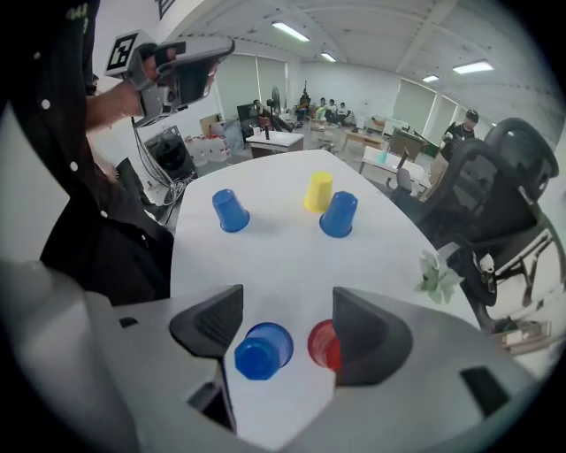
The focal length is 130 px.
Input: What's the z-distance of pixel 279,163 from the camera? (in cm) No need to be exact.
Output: 47 centimetres.
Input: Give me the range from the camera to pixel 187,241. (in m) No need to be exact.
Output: 0.27 metres.
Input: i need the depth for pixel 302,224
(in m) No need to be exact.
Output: 0.29 metres.
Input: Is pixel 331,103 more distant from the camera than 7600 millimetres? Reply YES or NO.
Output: NO.
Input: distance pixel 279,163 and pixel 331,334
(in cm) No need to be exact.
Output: 50 centimetres.
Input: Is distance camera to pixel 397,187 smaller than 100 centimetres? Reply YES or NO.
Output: YES.
